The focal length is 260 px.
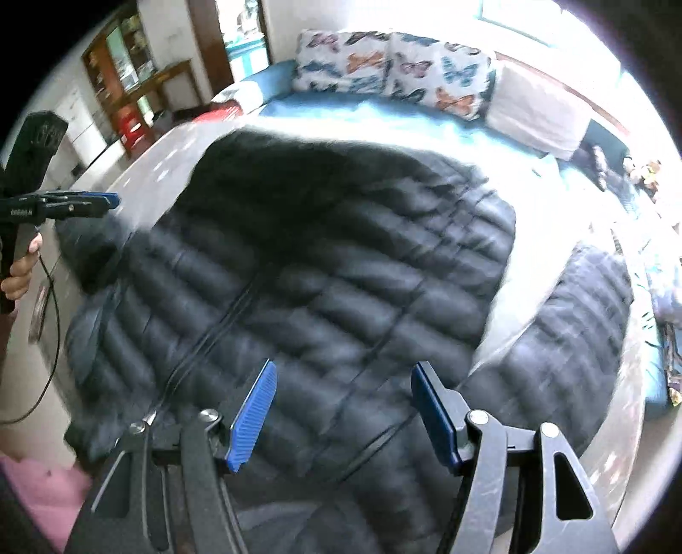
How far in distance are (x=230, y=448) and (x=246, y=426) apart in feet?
0.05

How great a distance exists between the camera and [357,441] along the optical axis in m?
0.16

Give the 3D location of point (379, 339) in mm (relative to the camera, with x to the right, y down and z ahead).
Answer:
(28, 35, 191)

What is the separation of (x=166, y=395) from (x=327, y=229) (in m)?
0.21

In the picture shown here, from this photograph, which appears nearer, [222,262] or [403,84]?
[222,262]

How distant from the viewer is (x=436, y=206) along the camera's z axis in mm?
229

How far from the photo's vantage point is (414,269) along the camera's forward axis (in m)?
0.21

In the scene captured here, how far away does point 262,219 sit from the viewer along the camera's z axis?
242 millimetres

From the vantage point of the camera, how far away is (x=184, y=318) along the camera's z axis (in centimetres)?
21.2

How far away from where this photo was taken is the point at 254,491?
144 mm

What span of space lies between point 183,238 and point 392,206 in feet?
0.72

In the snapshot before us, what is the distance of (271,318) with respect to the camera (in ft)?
0.67

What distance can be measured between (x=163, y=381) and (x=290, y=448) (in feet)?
0.43

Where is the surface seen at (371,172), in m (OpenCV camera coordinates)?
(0.028, -0.114, 0.230)

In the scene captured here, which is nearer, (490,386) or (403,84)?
(490,386)

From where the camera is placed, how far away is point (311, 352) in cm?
19.1

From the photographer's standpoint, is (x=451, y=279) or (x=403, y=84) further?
(x=403, y=84)
